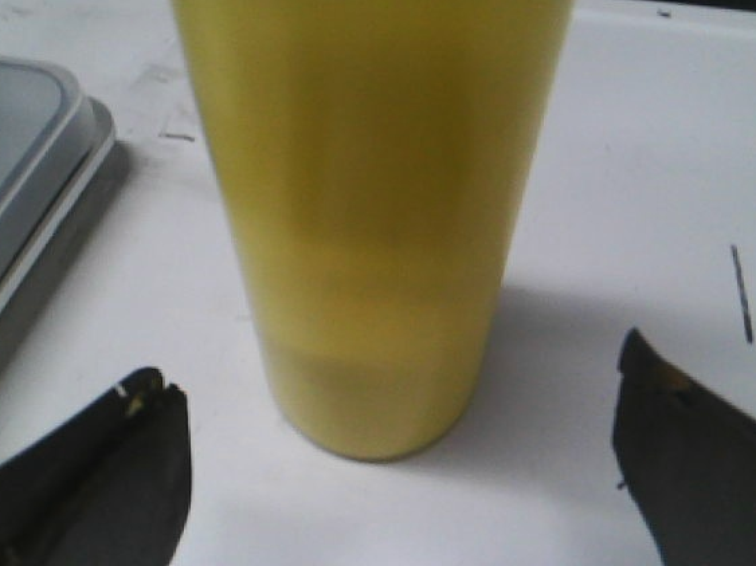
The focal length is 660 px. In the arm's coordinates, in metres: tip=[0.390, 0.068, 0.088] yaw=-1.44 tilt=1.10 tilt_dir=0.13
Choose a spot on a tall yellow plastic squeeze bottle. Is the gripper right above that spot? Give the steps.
Tall yellow plastic squeeze bottle: pixel (371, 59)
Spot straight below the gripper: (398, 545)
Error right in the image: about -0.003 m
Error up in the image: about 0.020 m
Image right, in the arm's axes = (cos(yaw), sin(yaw)) = (cos(-1.44), sin(-1.44)) = (0.130, -0.991)
Image up, in the arm's axes = (-sin(yaw), cos(yaw)) = (0.991, 0.130)
Move = error right * image right + error up * image up = -0.003 * (0.130, -0.991) + 0.020 * (0.991, 0.130) = (0.019, 0.006) m
New position = tip + move = (0.390, 0.068) + (0.019, 0.006) = (0.409, 0.074) m
Length of the move = sqrt(0.019^2 + 0.006^2) = 0.01992 m
Lined up (within 0.02 m)? 0.01992 < 0.02, so yes
